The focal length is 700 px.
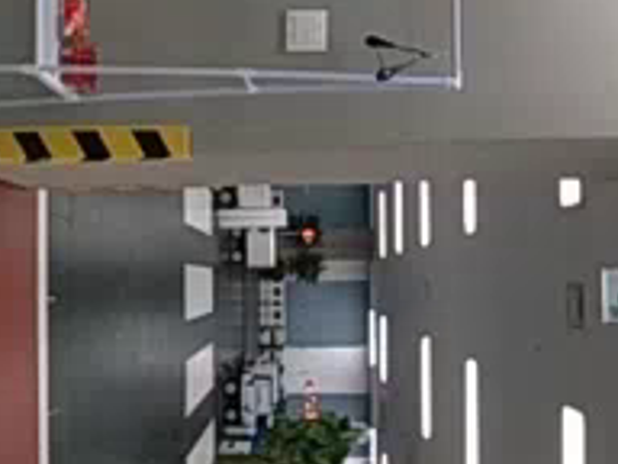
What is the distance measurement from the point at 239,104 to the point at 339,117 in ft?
0.98

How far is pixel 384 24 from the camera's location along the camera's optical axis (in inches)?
84.27

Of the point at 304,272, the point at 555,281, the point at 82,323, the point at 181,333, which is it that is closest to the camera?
the point at 82,323

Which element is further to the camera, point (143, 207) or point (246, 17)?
point (143, 207)

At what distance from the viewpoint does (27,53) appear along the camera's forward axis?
2118 millimetres

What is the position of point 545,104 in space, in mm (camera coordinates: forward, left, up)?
(2111, -686, 369)

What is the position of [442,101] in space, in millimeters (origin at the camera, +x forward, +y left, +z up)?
(2113, -389, 382)

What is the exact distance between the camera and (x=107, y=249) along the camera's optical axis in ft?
13.47

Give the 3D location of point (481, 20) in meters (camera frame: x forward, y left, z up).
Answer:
(2.131, -0.502, 0.619)

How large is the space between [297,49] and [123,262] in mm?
2729

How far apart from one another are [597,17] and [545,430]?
123.92 inches

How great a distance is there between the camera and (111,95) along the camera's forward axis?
6.680 feet

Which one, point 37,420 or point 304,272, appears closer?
point 37,420

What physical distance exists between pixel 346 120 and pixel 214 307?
687.6cm

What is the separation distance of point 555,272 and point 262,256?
5.94 m

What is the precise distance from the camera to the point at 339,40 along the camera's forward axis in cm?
213.7

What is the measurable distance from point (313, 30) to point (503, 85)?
583mm

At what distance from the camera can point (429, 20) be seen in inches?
84.26

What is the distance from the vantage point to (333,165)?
247.7 centimetres

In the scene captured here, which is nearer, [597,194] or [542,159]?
[542,159]

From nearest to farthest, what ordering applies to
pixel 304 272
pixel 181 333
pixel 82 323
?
pixel 82 323 < pixel 181 333 < pixel 304 272

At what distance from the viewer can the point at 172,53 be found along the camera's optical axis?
213.3 centimetres

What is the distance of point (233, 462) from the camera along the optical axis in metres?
8.62
